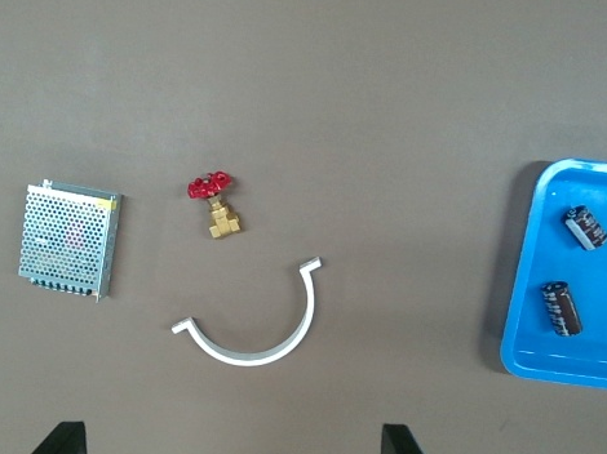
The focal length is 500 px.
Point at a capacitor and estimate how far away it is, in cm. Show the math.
Pixel: (558, 298)
Opposite edges: (553, 282), (570, 335)
Apparent size = √((570 - 553)² + (335 - 282)²) = 56 px
Real size ≈ 6.6 cm
Distance from the camera = focal length · real size / apparent size = 500 · 6.6 / 56 = 58.9 cm
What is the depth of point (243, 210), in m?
0.609
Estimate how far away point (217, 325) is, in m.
0.634
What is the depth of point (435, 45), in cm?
57.1
